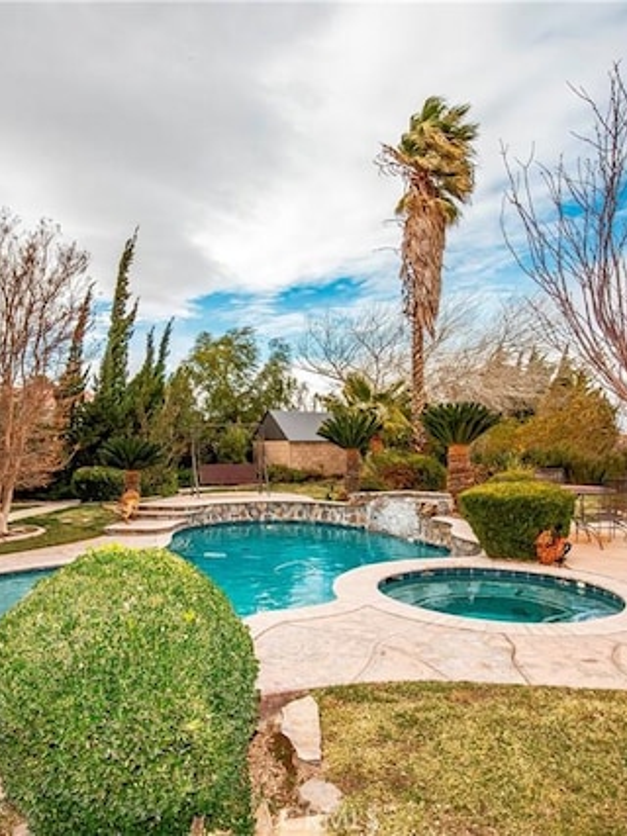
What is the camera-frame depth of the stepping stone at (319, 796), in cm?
298.0
